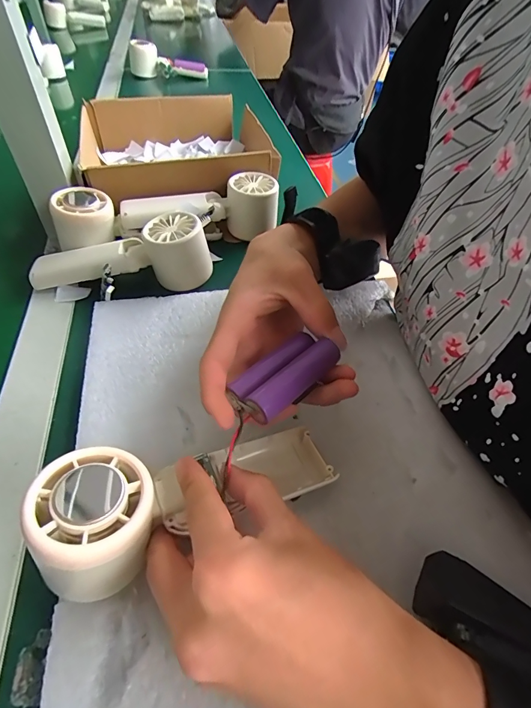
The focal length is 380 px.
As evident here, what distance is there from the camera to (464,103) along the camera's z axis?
22.7 centimetres

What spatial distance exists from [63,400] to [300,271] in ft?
0.65

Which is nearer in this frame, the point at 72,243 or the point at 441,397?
the point at 441,397

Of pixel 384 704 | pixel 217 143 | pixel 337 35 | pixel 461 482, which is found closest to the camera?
pixel 384 704

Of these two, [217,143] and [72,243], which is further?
[217,143]

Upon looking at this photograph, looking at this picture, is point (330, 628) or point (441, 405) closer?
point (330, 628)

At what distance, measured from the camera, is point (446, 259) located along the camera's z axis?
247mm

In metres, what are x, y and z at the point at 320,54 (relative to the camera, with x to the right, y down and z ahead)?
(0.154, -0.840, 1.068)

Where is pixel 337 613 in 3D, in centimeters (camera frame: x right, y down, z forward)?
(2.7, 9.7, 14.2)

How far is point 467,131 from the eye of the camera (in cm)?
22.9

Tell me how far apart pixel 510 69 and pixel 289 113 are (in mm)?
1119

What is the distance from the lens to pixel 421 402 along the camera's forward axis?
27.8 centimetres

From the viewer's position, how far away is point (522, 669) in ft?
0.50

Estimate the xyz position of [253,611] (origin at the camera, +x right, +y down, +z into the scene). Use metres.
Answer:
(-0.004, 0.092, 0.137)

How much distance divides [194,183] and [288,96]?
975 mm

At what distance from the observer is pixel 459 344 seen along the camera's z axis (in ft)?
0.81

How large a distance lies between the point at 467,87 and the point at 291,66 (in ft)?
3.92

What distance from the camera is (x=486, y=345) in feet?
0.77

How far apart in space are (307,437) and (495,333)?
0.13 metres

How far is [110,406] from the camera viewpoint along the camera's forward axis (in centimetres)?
27.3

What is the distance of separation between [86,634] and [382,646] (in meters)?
0.14

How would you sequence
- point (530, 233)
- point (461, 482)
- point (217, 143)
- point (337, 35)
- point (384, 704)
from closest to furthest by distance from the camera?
point (384, 704) < point (530, 233) < point (461, 482) < point (217, 143) < point (337, 35)

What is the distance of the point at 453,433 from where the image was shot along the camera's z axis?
0.856 ft
